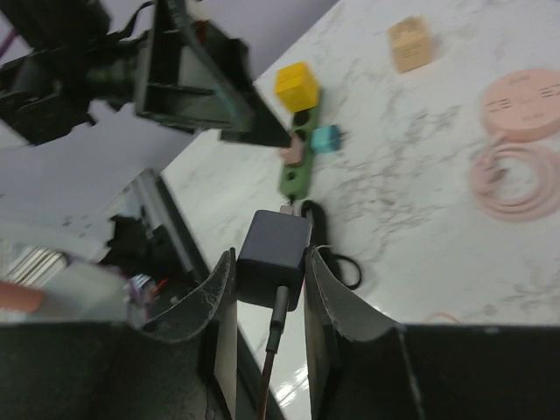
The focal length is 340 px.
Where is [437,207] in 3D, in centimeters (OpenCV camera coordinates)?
(22.0, -0.4, 46.9)

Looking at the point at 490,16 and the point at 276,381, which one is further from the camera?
the point at 490,16

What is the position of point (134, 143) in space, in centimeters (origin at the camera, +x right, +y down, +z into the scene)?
(-34.6, -16.0, 81.8)

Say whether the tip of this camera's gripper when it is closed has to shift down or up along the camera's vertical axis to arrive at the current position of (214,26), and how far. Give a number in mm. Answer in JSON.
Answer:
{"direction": "up", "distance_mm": 186}

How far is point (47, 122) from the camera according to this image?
0.324 m

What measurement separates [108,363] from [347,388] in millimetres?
42

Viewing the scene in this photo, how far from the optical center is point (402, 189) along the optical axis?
0.506 m

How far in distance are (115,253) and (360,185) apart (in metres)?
0.405

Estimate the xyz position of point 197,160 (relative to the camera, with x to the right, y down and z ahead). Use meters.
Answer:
(-0.185, -0.115, 0.782)

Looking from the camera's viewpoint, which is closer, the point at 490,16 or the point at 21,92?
the point at 21,92

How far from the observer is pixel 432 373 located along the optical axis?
0.031 metres

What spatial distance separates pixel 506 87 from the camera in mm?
466

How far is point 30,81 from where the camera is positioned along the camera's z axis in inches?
12.07

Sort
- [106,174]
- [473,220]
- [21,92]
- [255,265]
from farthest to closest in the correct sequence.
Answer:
1. [106,174]
2. [473,220]
3. [21,92]
4. [255,265]

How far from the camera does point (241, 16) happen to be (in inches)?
29.70

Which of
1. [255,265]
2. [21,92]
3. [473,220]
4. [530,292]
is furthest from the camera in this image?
[473,220]

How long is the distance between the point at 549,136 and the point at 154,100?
48.2cm

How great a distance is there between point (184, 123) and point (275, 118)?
0.094m

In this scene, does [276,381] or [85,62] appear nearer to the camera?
[85,62]

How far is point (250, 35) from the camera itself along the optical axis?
2.595 feet

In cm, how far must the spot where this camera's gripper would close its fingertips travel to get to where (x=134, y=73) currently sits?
23.6

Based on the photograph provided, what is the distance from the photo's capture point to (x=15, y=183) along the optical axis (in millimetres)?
739

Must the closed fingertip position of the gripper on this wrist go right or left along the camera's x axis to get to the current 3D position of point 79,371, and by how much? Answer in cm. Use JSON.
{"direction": "left", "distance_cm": 1.7}

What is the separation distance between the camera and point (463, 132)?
1.637ft

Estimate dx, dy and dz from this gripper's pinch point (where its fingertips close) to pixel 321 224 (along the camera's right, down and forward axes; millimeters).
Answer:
(66, 0, 363)

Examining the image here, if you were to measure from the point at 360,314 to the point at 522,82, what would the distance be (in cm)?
52.8
